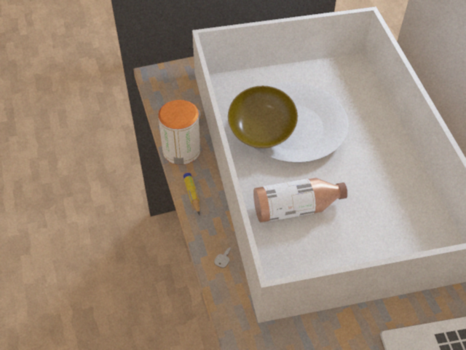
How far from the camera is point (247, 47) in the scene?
128.0cm

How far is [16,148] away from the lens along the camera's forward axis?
7.313 ft

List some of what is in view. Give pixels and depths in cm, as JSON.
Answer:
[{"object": "key", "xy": [222, 259], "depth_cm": 102.5}, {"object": "can", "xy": [180, 131], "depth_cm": 108.1}]

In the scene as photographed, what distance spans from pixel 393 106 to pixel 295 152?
25.1cm

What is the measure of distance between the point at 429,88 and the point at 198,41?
23.69 inches

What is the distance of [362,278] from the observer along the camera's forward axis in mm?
912

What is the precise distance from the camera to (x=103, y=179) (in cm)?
214.0

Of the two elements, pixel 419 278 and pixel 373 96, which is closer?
pixel 419 278

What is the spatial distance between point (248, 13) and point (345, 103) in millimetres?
404

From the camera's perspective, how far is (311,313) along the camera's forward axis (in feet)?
3.176

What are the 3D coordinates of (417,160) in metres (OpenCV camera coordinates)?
(0.362, -0.028, 1.167)

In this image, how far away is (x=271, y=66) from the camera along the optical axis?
133.4cm

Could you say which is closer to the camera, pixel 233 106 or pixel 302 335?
pixel 302 335

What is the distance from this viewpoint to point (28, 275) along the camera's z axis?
189.9 cm

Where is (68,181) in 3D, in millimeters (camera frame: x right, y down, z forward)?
(-589, 22, 2135)

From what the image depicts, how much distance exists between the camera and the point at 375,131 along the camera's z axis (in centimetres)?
121.4

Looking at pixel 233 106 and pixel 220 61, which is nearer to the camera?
pixel 233 106

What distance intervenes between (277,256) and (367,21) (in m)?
0.584
